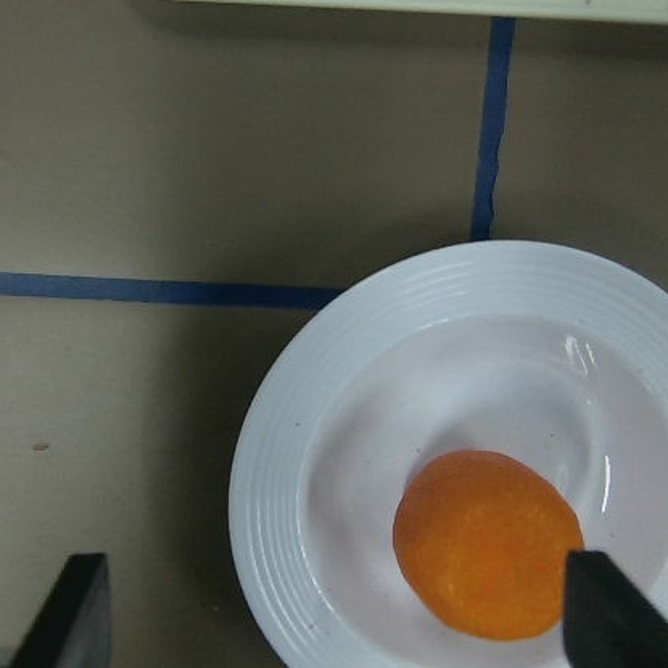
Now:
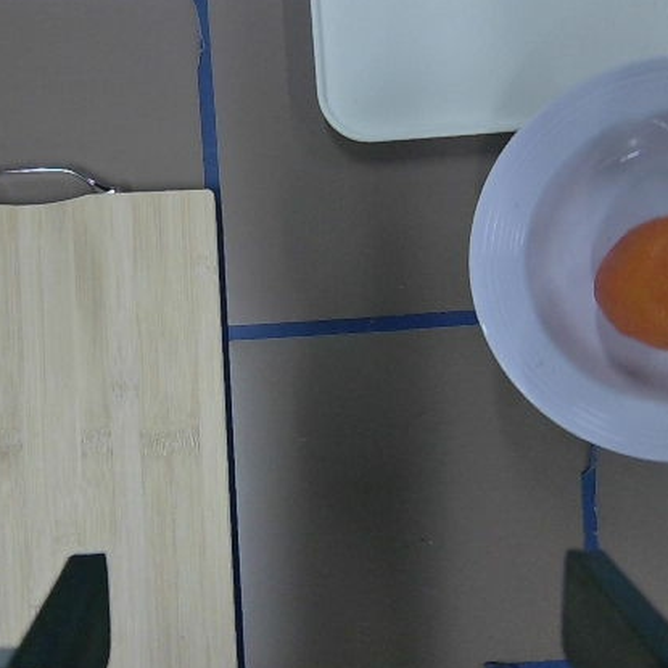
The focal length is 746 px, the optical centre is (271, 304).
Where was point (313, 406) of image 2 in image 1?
[58, 399]
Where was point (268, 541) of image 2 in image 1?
out of view
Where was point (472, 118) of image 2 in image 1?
out of view
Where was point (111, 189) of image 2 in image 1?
out of view
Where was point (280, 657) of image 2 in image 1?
out of view
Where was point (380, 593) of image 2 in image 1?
[139, 664]
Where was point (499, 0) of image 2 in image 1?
out of view
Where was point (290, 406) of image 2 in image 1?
[24, 396]
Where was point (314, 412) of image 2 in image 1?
[60, 408]
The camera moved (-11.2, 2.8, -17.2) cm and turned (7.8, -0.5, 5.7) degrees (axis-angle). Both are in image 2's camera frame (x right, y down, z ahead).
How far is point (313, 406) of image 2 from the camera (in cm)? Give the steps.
In image 1: (58, 399)
Lens distortion: small
Without the rotation = (58, 399) rotated by (-7.8, 0.5, -5.7) degrees = (75, 525)
Disparity in x = 75 - 313 = -238 px
Pixels from centre = 75 - 271 = -196 px
Depth = (focal length · move right - pixels from centre · move ahead) / disparity = (746 · (-11.2) - (-196) · (-17.2)) / (-238) = (-8355.2 - 3371.2) / (-238) = -11726.4 / (-238) = 49.3 cm
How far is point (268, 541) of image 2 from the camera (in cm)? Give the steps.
In image 1: out of view, so can't triangulate
Estimated depth ≈ 49.5 cm
